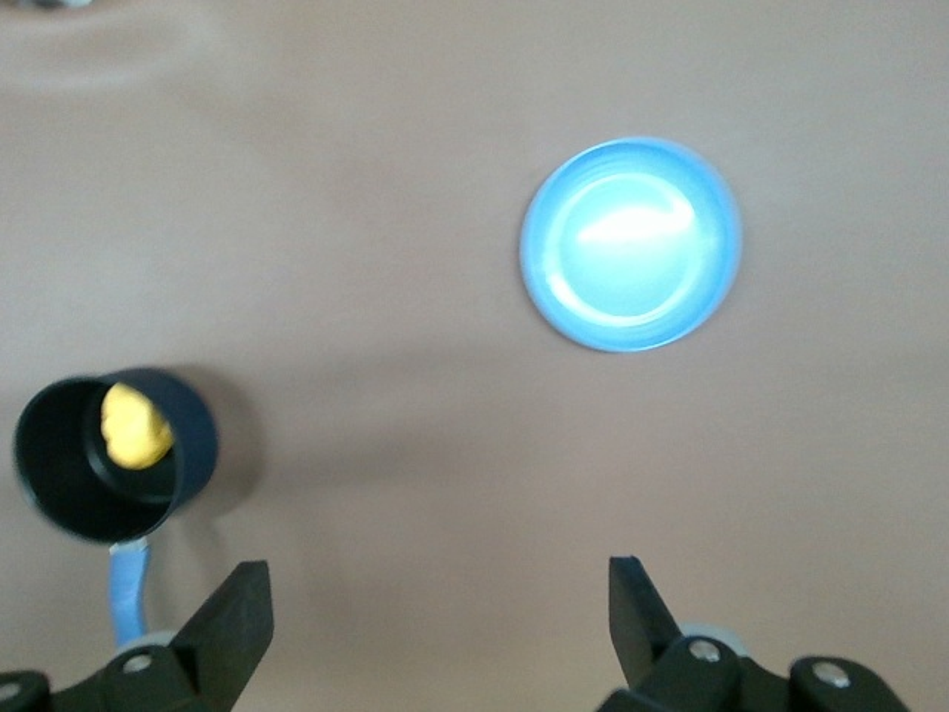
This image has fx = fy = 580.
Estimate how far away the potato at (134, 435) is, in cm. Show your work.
Real size ≈ 8.4 cm
Edges: (105, 395), (155, 462)
Size in pixels = √((155 - 105)² + (462 - 395)²) = 84 px
Depth = focal length × real size / size in pixels = 580 × 8.4 / 84 = 58.0 cm
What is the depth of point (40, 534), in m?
0.667
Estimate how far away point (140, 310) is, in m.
0.614
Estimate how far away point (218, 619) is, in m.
0.120
